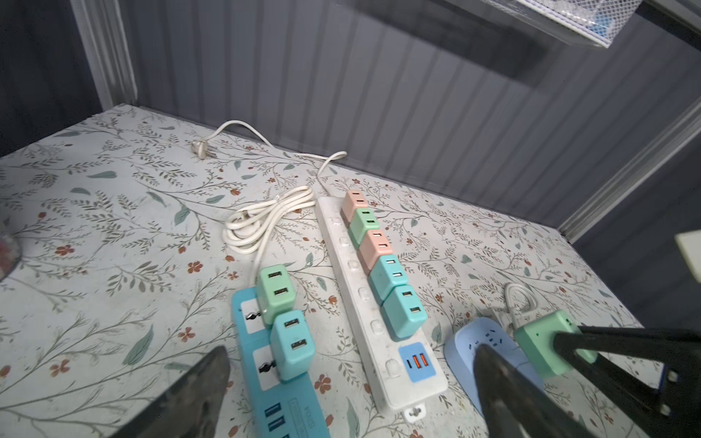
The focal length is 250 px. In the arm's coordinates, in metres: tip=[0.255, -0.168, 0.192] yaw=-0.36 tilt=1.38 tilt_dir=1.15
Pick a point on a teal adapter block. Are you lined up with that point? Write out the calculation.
Teal adapter block: pixel (534, 335)
Spot straight below the gripper: below the image
Error right in the image ≈ 0.198 m
Error up in the image ≈ 0.070 m
Image right, in the arm's axes = (cos(yaw), sin(yaw)) = (cos(-0.36), sin(-0.36)) = (0.936, -0.352)
Image up, in the arm's axes = (-sin(yaw), cos(yaw)) = (0.352, 0.936)
Move = error right × image right + error up × image up = 0.198 × (0.936, -0.352) + 0.070 × (0.352, 0.936) = (0.210, -0.004) m
Target = tip + move = (0.255, -0.168) + (0.210, -0.004) = (0.465, -0.172) m
Distance to move = √(0.210² + (-0.004)²) = 0.210 m
Lined up (within 0.02 m)? 0.210 ≥ 0.02, so no
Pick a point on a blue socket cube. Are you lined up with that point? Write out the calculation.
Blue socket cube: pixel (293, 347)
Spot straight below the gripper: below the image
Error right in the image ≈ -0.011 m
Error up in the image ≈ 0.055 m
Image right, in the arm's axes = (cos(yaw), sin(yaw)) = (cos(-0.36), sin(-0.36)) = (0.936, -0.352)
Image up, in the arm's axes = (-sin(yaw), cos(yaw)) = (0.352, 0.936)
Move = error right × image right + error up × image up = -0.011 × (0.936, -0.352) + 0.055 × (0.352, 0.936) = (0.009, 0.055) m
Target = tip + move = (0.255, -0.168) + (0.009, 0.055) = (0.264, -0.113) m
Distance to move = √(0.009² + 0.055²) = 0.056 m
Lined up (within 0.02 m)? 0.056 ≥ 0.02, so no
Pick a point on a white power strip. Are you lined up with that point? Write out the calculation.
White power strip: pixel (398, 394)
Spot straight below the gripper: below the image
Error right in the image ≈ 0.100 m
Error up in the image ≈ 0.046 m
Image right, in the arm's axes = (cos(yaw), sin(yaw)) = (cos(-0.36), sin(-0.36)) = (0.936, -0.352)
Image up, in the arm's axes = (-sin(yaw), cos(yaw)) = (0.352, 0.936)
Move = error right × image right + error up × image up = 0.100 × (0.936, -0.352) + 0.046 × (0.352, 0.936) = (0.110, 0.008) m
Target = tip + move = (0.255, -0.168) + (0.110, 0.008) = (0.365, -0.160) m
Distance to move = √(0.110² + 0.008²) = 0.110 m
Lined up (within 0.02 m)? 0.110 ≥ 0.02, so no
